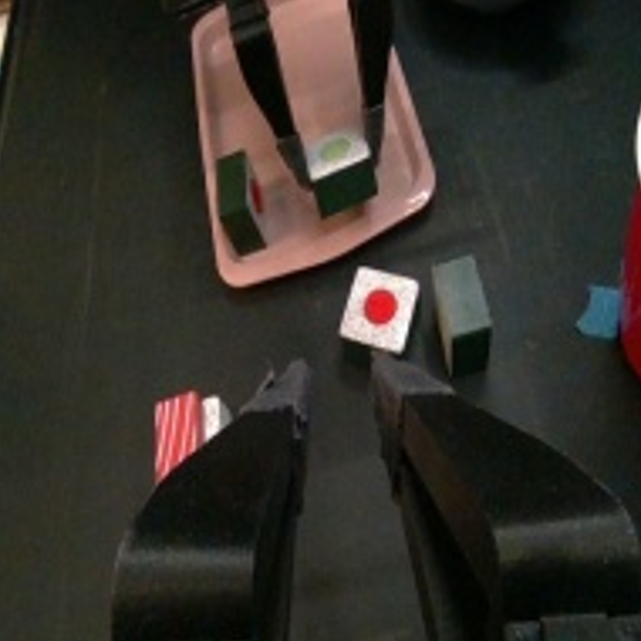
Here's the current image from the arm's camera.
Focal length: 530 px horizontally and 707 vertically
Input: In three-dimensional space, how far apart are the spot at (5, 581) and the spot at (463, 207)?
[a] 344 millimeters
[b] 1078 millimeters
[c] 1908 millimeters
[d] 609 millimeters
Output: a
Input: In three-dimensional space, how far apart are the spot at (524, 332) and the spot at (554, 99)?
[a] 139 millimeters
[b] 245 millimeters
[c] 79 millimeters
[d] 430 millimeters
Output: a
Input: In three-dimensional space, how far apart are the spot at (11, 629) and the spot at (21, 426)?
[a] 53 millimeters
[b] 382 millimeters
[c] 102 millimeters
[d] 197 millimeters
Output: c
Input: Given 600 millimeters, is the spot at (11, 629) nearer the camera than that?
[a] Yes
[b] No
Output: a
